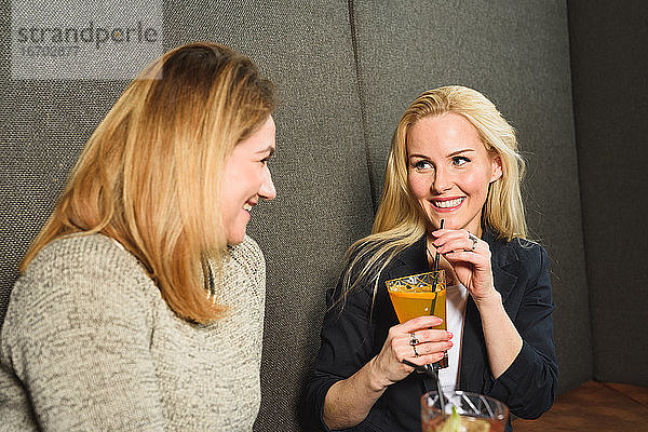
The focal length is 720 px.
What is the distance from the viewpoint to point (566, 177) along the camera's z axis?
3.07 m

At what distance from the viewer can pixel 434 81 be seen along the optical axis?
2.40 meters

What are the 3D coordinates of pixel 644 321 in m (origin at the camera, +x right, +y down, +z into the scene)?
(1.33, 0.44, 2.98)

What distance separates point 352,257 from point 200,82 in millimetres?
751

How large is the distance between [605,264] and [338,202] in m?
1.62

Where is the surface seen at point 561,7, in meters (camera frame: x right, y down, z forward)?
(1.04, -0.92, 3.14)

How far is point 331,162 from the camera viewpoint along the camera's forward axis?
1968 millimetres

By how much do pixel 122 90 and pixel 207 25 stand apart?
0.28 meters

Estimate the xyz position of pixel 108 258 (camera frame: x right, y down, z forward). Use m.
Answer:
(-0.33, 0.07, 1.11)

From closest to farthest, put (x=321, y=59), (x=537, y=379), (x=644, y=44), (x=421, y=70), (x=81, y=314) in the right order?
(x=81, y=314), (x=537, y=379), (x=321, y=59), (x=421, y=70), (x=644, y=44)

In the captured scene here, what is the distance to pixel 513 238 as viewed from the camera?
1903 millimetres

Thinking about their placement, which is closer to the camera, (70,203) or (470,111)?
(70,203)

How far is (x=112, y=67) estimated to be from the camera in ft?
4.89

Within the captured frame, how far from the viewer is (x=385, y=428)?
174 centimetres

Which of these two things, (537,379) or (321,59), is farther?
(321,59)

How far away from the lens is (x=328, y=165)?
77.2 inches

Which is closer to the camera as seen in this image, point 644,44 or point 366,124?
point 366,124

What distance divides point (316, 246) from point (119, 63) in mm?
710

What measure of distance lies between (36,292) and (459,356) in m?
1.05

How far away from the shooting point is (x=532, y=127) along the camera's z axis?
2.89 metres

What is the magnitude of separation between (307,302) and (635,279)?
1.74m

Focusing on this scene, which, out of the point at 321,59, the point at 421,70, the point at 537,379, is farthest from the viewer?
the point at 421,70

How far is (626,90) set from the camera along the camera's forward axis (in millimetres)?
2977
